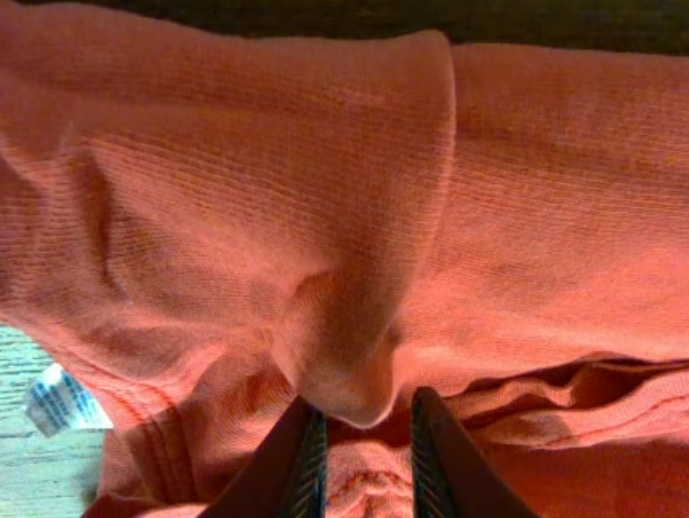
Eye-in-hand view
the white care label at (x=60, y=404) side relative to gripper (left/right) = left
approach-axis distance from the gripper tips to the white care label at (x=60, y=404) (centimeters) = 1.2
